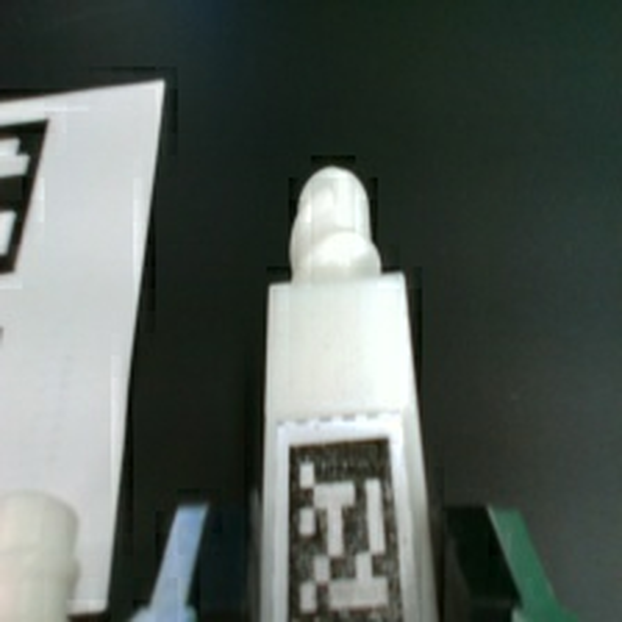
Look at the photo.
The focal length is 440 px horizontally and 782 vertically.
**Question:** Answer this for the image: point column 95, row 204 closer to the camera than point column 559, row 409? Answer yes or no.
**Answer:** No.

**Question:** Need depth of point column 54, row 220 from the camera. (in centimetres)
**Answer:** 17.5 cm.

**Question:** What's the distance from my viewpoint to point column 95, row 520? (in centimetres)
**Answer:** 13.5 cm.

**Question:** Give me the depth of point column 65, row 223. (in centimetres)
**Answer:** 17.4 cm.

